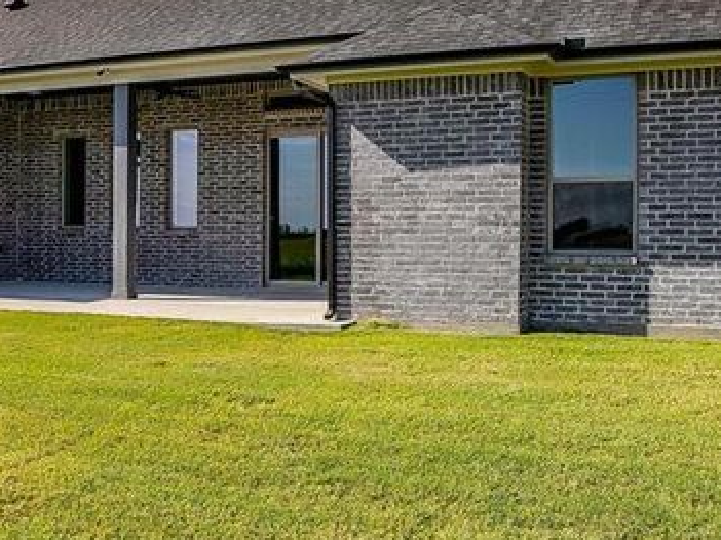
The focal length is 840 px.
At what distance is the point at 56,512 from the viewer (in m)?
3.71

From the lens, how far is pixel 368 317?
9.62 meters

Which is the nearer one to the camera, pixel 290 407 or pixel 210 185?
pixel 290 407

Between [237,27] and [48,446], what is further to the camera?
[237,27]

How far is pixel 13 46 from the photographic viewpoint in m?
13.1

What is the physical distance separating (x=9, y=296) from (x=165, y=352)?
599 centimetres

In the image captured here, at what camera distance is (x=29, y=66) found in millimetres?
12045

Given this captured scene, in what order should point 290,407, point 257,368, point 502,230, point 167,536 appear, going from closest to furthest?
point 167,536
point 290,407
point 257,368
point 502,230

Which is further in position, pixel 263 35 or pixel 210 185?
pixel 210 185

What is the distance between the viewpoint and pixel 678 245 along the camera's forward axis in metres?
8.88

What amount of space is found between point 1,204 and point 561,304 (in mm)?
10887

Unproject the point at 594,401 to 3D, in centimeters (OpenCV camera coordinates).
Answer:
(157, 88, 590)

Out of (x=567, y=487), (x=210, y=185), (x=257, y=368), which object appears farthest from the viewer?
(x=210, y=185)

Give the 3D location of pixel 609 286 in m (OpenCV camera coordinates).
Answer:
(2.59, 0.16, 9.15)

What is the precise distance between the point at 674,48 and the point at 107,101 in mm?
9813

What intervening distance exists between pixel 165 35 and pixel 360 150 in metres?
4.02

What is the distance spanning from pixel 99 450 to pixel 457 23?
6.69 meters

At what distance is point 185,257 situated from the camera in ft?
46.7

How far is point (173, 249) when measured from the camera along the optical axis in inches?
563

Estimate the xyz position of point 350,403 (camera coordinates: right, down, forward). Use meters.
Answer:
(-0.09, 0.90, 5.78)

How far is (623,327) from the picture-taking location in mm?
9066

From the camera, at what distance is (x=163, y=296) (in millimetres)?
12430

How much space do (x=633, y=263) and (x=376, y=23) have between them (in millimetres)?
4211
